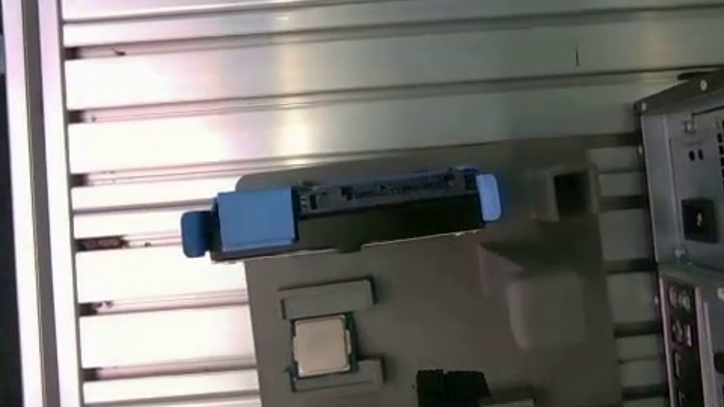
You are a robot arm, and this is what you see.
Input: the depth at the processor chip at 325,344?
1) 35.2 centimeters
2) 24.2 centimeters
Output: 1
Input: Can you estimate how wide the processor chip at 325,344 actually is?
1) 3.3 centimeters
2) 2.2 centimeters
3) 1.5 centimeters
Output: 1
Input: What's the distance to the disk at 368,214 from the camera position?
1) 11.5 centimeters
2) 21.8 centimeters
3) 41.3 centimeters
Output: 2
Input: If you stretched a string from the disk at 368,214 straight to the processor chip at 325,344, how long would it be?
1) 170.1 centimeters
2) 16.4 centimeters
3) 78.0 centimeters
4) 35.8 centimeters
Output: 2
